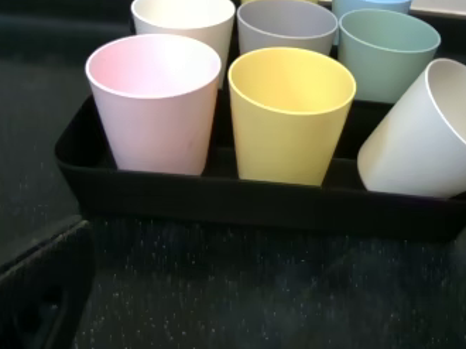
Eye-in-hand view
If I want a cropped picture showing the white cup at 425,158 without the pink cup at 151,71, should I cut from the left or right side?
=> Left.
If a level laser beam moves upward across the image from its bottom, which of the yellow cup at 290,84 or the white cup at 425,158 does it cross first?
=> The white cup.
Which would survive longer if the image were gradually cropped from the left: the yellow cup at 290,84 or the pink cup at 151,71?
=> The yellow cup.
Suppose two grippers wait at opposite side edges of the image. Which one, right or left, has the shorter reach to the white cup at 425,158?
=> Right.
